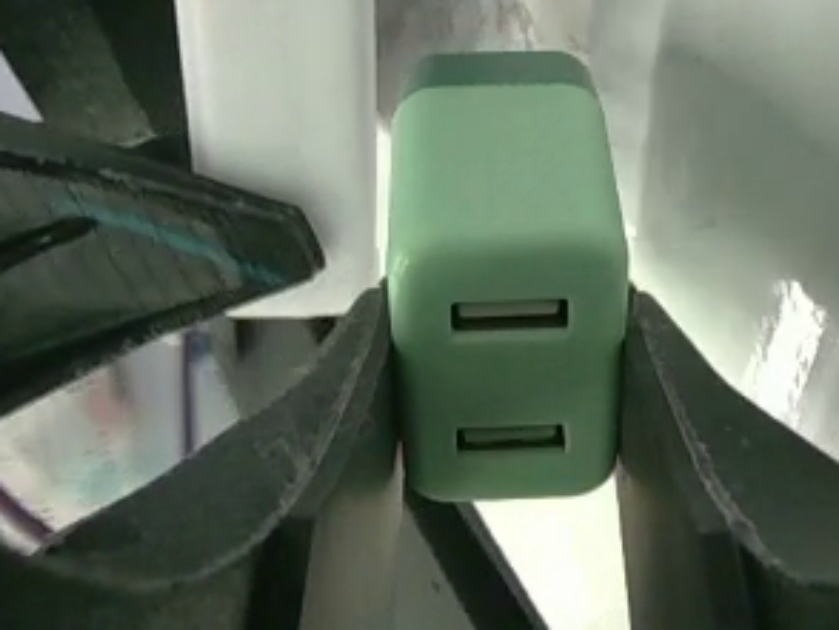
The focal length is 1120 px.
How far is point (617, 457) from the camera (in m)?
0.131
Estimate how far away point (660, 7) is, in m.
0.158
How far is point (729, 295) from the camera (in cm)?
15.8
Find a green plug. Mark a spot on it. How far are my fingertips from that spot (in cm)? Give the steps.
Where the fingertips would meet: pixel (514, 315), depth ≈ 14.9 cm
Green plug: pixel (506, 212), depth ≈ 11.9 cm
Ahead = object depth - fingertip depth = 11.9 - 14.9 = -3.0 cm
Right of the fingertips ≈ 0.0 cm
Down from the fingertips ≈ -1.5 cm
Distance = √(ahead² + right² + down²) = √((-3.0)² + 0.0² + (-1.5)²) = 3.4 cm
